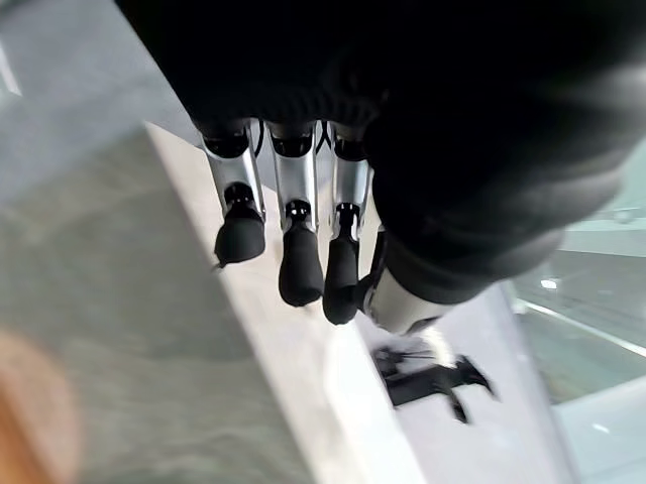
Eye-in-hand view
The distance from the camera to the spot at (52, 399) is 188 millimeters.
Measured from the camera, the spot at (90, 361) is 185 millimeters away.
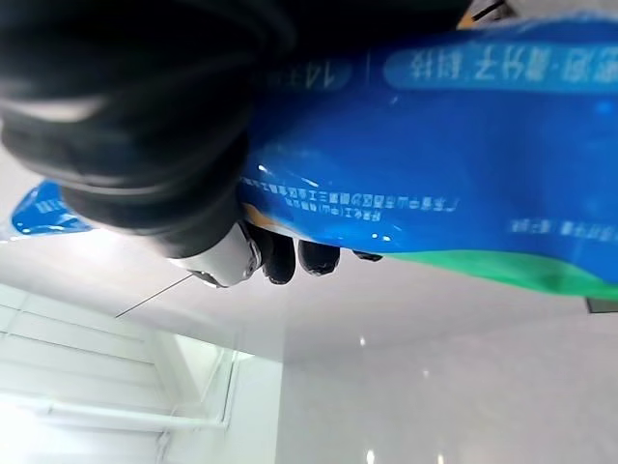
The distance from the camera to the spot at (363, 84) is 69 millimeters.
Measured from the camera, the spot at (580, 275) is 69 millimeters away.
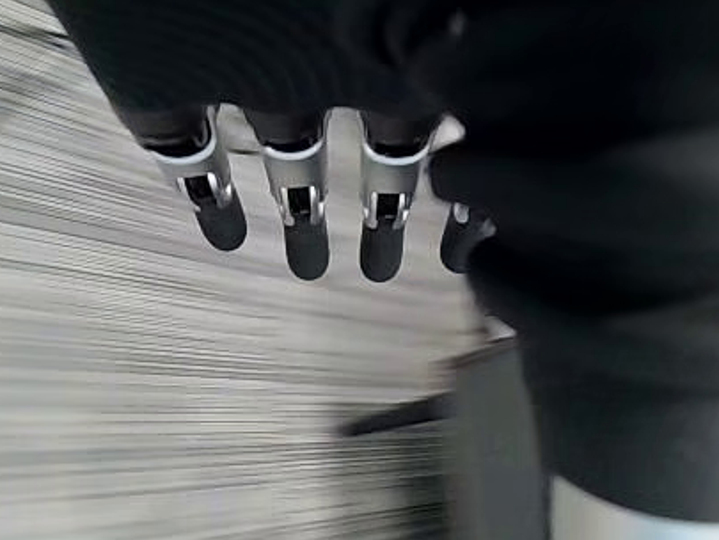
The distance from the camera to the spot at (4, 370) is 544 millimeters.
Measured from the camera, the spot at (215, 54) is 72 millimeters away.
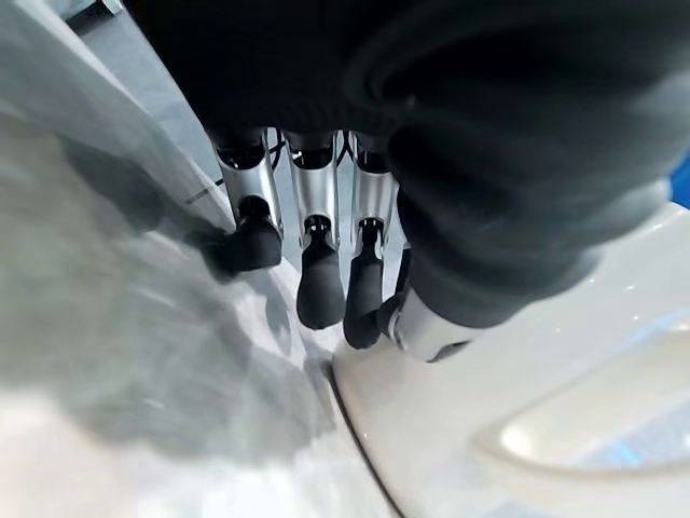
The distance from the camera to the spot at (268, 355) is 121 millimeters.
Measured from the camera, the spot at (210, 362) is 84 millimeters away.
